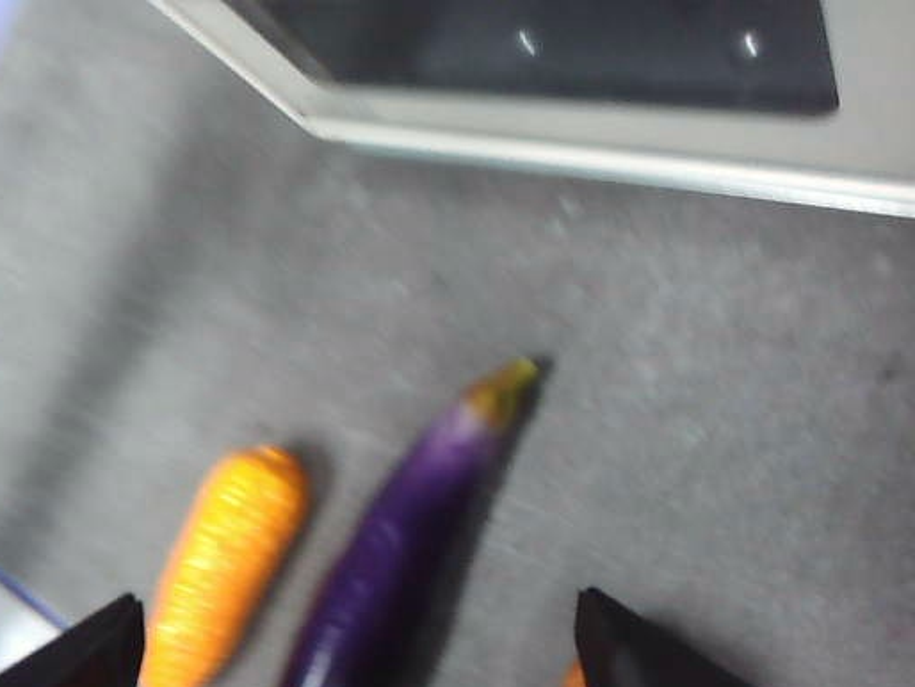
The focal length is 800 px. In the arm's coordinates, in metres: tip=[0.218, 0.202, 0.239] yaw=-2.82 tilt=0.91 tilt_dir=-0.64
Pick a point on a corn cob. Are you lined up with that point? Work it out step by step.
Corn cob: at (223, 561)
Where the gripper would land if it went straight down: (711, 672)
Offset right in the picture ~ -0.199 m
Offset up in the picture ~ 0.048 m
Picture right, in the arm's axes = (cos(yaw), sin(yaw)) = (cos(-2.82), sin(-2.82)) = (-0.949, -0.316)
Picture up, in the arm's axes = (-sin(yaw), cos(yaw)) = (0.316, -0.949)
Move = offset right * picture right + offset up * picture up = -0.199 * (-0.949, -0.316) + 0.048 * (0.316, -0.949) = (0.204, 0.017) m
Target = tip + move = (0.218, 0.202) + (0.204, 0.017) = (0.422, 0.219) m
Distance to move = sqrt(0.204**2 + 0.017**2) = 0.205 m
Lined up (within 0.02 m)? 0.205 >= 0.02, so no
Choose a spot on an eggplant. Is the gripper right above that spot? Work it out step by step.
Eggplant: at (390, 554)
Where the gripper would land if it went straight down: (711, 672)
Offset right in the picture ~ -0.107 m
Offset up in the picture ~ 0.044 m
Picture right, in the arm's axes = (cos(yaw), sin(yaw)) = (cos(-2.82), sin(-2.82)) = (-0.949, -0.316)
Picture up, in the arm's axes = (-sin(yaw), cos(yaw)) = (0.316, -0.949)
Move = offset right * picture right + offset up * picture up = -0.107 * (-0.949, -0.316) + 0.044 * (0.316, -0.949) = (0.115, -0.008) m
Target = tip + move = (0.218, 0.202) + (0.115, -0.008) = (0.333, 0.194) m
Distance to move = sqrt(0.115**2 + (-0.008)**2) = 0.115 m
Lined up (within 0.02 m)? 0.115 >= 0.02, so no
